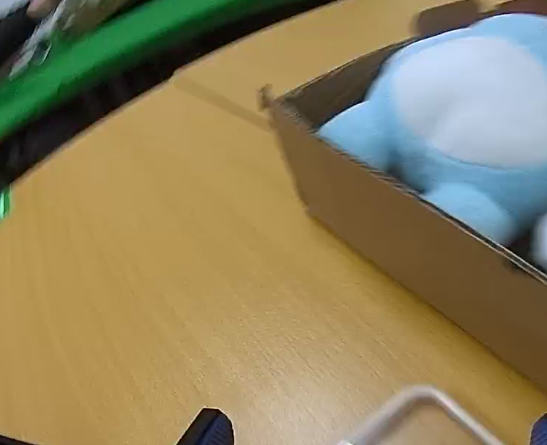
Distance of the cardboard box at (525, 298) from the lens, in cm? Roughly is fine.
15 cm.
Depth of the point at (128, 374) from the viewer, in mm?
265 mm.
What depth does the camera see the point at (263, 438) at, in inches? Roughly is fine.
8 in.
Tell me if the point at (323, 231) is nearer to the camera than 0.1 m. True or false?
False.
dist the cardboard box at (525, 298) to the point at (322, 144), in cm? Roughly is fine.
12 cm.
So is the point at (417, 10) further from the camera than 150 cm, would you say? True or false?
False.
